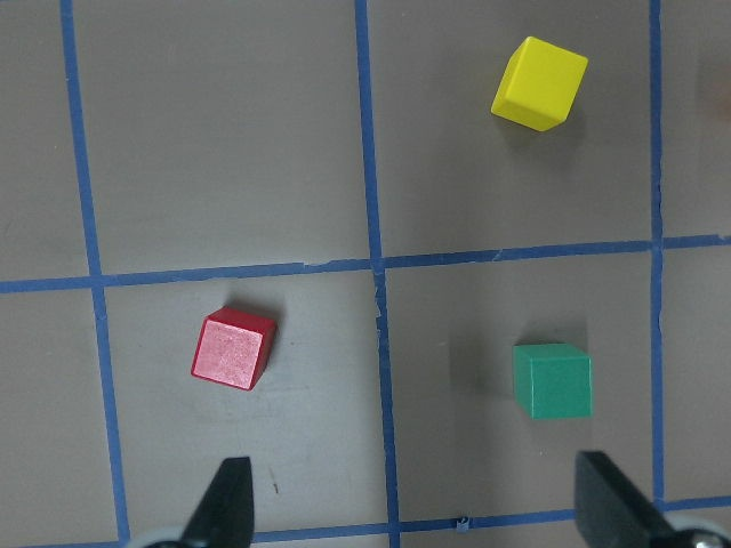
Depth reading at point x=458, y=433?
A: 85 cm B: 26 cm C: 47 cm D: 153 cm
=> C
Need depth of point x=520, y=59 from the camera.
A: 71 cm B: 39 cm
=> B
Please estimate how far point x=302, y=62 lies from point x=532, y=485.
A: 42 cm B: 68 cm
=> A
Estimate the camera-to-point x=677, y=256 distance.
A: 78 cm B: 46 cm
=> B
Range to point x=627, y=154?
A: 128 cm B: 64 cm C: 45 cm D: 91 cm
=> C
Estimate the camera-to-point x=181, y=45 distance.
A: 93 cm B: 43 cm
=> B
